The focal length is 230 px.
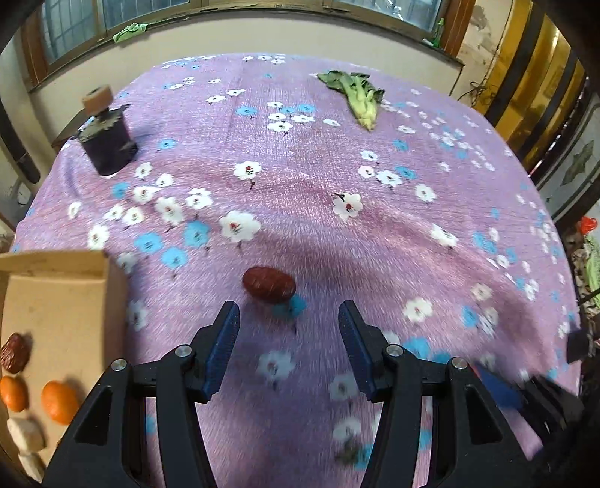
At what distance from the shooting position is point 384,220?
0.162 m

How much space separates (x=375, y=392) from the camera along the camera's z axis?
0.063 m

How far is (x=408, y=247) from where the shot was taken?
0.161 meters

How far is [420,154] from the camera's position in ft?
0.784

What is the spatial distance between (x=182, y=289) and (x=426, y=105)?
50.6 centimetres

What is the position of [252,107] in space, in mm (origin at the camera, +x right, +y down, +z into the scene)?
(-45, -174, 252)

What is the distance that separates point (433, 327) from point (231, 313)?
0.139 meters

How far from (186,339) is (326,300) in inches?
3.63

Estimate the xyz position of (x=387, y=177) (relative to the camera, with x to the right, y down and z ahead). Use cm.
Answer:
(9.7, -6.8, 20.7)

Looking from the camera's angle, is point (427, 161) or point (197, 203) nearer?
point (197, 203)

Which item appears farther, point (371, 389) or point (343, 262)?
point (343, 262)

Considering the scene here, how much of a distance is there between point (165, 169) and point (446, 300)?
26.2 centimetres

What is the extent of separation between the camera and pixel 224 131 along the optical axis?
223 mm

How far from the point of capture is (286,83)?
0.301m

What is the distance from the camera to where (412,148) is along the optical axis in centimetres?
24.2

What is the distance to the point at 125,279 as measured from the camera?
0.129m

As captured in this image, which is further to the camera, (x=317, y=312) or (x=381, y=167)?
(x=381, y=167)

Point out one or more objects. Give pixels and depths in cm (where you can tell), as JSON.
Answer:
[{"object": "green leafy vegetable", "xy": [358, 94], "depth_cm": 26.1}, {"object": "cardboard tray", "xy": [56, 296]}, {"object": "cork lid", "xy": [98, 101]}, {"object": "dark red date", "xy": [268, 284], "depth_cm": 13.2}]
